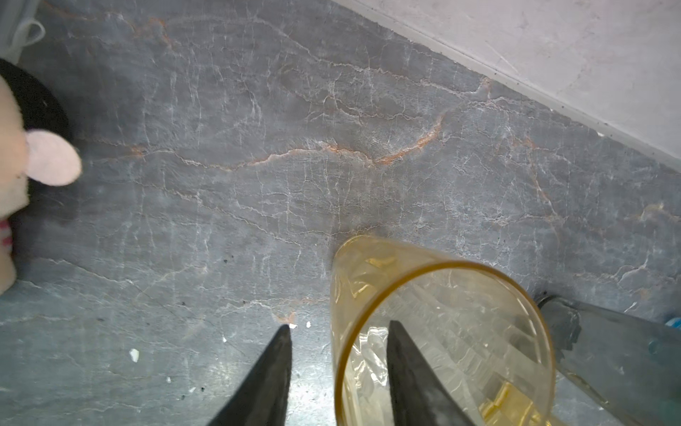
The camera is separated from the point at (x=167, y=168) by 19.9 cm.
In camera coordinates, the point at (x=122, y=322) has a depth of 19.7 cm.
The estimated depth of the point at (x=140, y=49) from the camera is 19.5 cm.
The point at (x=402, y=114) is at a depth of 22.5 cm.
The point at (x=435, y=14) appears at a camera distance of 21.8 cm.
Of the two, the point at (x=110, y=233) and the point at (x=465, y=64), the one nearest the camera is the point at (x=110, y=233).
